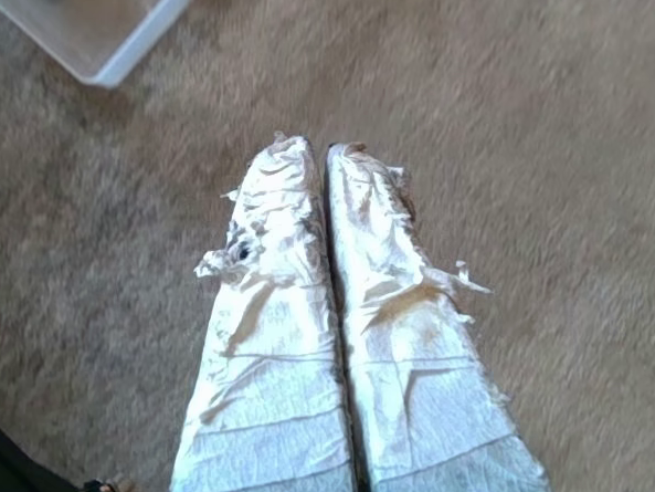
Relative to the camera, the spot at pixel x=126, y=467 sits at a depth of 24 inches.
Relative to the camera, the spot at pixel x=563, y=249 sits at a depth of 26 inches.
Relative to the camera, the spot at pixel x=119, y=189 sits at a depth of 24 inches.
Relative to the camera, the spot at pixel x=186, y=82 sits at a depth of 25 inches.
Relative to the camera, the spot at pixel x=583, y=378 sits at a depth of 26 inches.
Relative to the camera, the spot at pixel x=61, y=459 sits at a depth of 24 inches.
